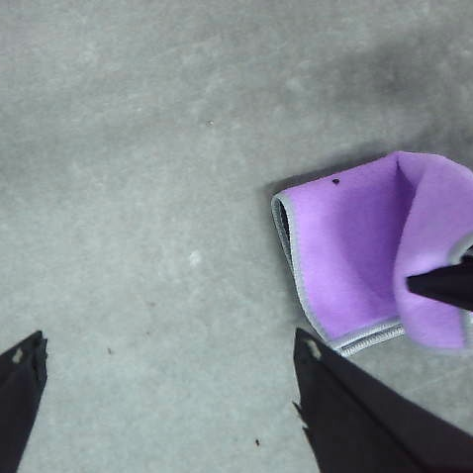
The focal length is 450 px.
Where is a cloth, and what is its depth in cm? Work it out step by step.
Position in the image: (388, 220)
Edge pixels: (372, 163), (381, 340)
Span in pixels = sqrt((381 - 372)^2 + (340 - 163)^2) = 177 px
Real span ≈ 13.0 cm
Distance from the camera = focal length * real span / span in pixels = 450 * 13.0 / 177 = 33.1 cm
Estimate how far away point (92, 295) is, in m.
0.308
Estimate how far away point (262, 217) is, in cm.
32.6
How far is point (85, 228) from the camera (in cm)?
30.7
